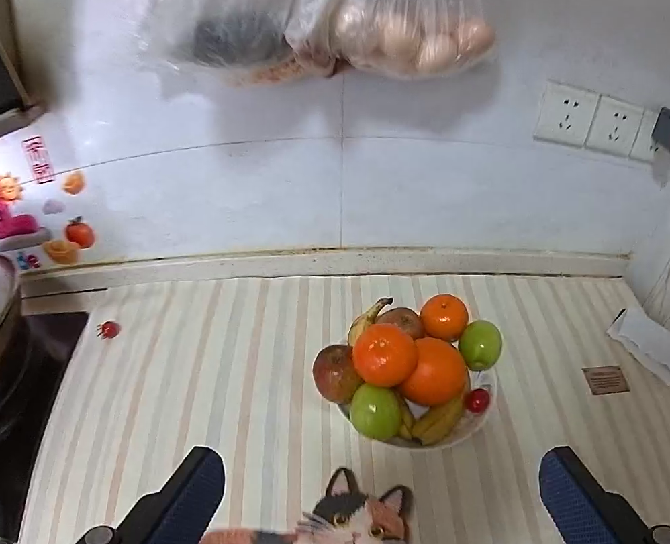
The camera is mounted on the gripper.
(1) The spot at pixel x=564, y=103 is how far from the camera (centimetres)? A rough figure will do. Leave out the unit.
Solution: 47
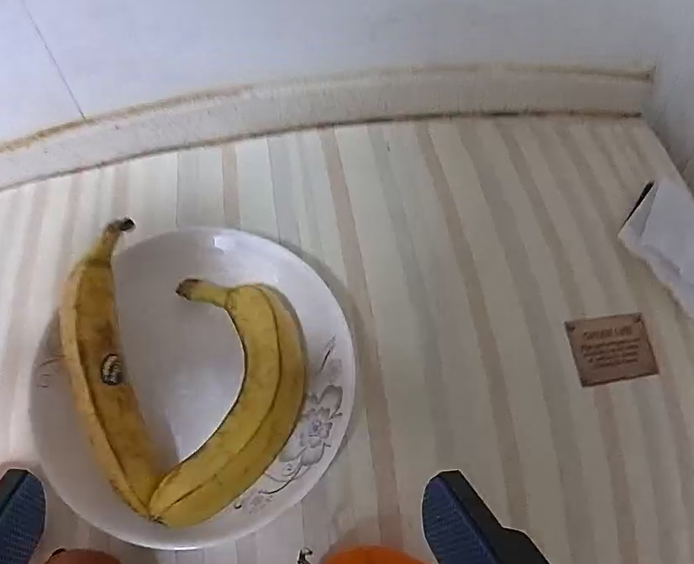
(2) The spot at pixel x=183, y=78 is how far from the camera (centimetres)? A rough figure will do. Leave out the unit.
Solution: 38
